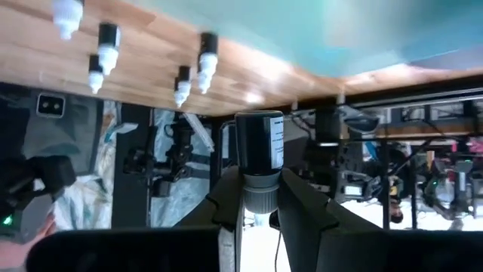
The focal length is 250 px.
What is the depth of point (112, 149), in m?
2.11
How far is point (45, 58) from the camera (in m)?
0.33
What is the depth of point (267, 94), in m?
0.49
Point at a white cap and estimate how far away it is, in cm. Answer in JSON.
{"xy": [96, 76], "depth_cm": 31.1}
